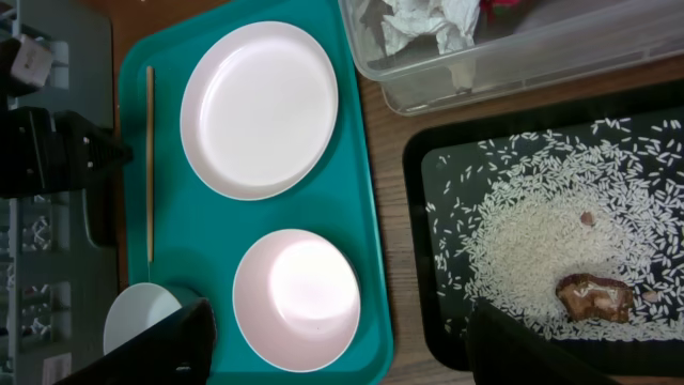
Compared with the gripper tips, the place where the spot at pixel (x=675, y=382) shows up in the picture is lower.
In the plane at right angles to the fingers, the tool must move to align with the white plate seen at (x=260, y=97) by 0.087m left and 0.008m up.
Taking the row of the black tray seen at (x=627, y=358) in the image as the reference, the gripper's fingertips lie above it.
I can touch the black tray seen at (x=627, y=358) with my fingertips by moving 0.210m right, 0.145m down and 0.107m forward.
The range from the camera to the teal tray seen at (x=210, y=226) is 0.387m.
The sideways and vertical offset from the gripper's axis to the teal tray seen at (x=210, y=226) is 0.146m left and 0.125m down.
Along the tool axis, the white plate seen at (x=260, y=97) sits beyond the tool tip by 0.307m.
